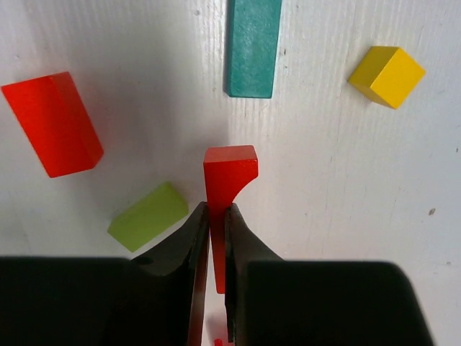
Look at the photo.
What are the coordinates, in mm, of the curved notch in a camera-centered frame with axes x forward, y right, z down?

(134, -1, -2)

